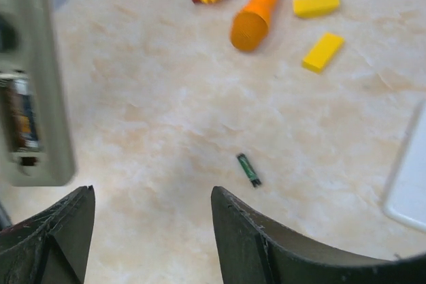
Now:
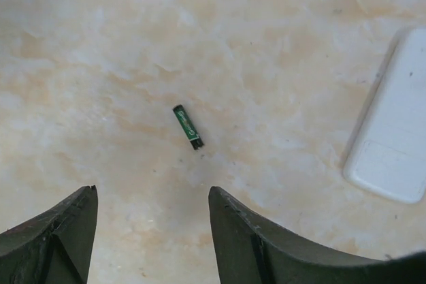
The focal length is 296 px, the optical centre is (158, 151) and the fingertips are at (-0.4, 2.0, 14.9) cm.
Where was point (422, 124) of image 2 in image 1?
out of view
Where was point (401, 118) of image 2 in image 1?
out of view
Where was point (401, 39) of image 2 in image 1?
[422, 106]
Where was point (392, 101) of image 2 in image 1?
[419, 151]
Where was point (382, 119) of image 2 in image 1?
[412, 165]
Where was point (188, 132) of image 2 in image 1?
[248, 174]
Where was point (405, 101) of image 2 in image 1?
out of view
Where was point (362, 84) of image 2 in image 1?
[393, 139]
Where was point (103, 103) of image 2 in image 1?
[182, 152]
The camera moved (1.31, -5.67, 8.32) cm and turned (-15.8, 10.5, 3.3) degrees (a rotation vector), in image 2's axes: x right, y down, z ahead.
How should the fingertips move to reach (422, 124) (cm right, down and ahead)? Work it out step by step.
Same point in image 1: out of view, so can't triangulate
Estimated depth ≈ 22.0 cm
Right of the camera ≈ 20.0 cm
Down from the camera ≈ -2.0 cm
From the fingertips = (right, down, depth) − fingertips = (20.0, -2.0, 22.0) − (-0.4, 2.0, 14.9) = (20.4, -4.0, 7.1) cm
Between the fingers? no
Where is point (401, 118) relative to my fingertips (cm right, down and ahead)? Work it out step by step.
Same point in image 1: out of view, so can't triangulate
Estimated depth ≈ 22.4 cm
Right of the camera ≈ 18.7 cm
Down from the camera ≈ -2.5 cm
From the fingertips = (right, down, depth) − fingertips = (18.7, -2.5, 22.4) − (-0.4, 2.0, 14.9) = (19.1, -4.5, 7.5) cm
Between the fingers? no
